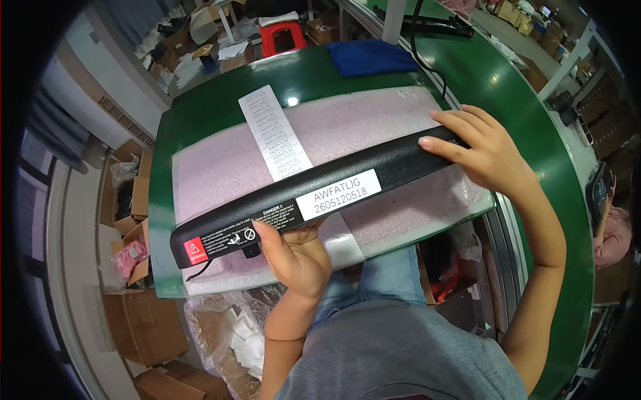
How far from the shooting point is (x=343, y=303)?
47.3 cm

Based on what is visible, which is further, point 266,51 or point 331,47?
point 266,51

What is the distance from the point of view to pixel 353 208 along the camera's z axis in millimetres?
333

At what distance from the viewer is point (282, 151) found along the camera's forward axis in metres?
0.38

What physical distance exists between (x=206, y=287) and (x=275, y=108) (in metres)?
0.39

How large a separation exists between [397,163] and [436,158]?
0.04 meters

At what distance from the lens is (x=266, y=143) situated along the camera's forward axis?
14.80 inches

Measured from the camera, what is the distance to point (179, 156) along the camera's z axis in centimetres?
39.8

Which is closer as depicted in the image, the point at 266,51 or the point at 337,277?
the point at 337,277

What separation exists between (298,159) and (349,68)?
30.2 centimetres

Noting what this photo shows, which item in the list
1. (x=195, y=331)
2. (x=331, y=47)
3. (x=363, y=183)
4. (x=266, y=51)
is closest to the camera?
(x=363, y=183)

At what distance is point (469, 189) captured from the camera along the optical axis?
35.2 cm

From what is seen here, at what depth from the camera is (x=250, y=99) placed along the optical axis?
372 mm

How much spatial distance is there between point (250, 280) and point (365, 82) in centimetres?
51.0

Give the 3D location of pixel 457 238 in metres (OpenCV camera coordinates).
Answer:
(0.663, 0.197, 0.953)

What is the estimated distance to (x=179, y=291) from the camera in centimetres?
32.0

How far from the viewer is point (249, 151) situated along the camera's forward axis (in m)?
0.38

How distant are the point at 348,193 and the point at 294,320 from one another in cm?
17.5

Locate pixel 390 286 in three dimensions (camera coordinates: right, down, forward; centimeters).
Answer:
(15.5, 23.4, 51.8)

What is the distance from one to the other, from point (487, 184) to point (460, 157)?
5.3cm

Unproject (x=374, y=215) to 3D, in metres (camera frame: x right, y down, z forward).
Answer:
(0.068, 0.022, 0.338)

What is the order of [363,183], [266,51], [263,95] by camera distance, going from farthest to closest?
[266,51] → [263,95] → [363,183]

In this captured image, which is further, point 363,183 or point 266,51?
point 266,51
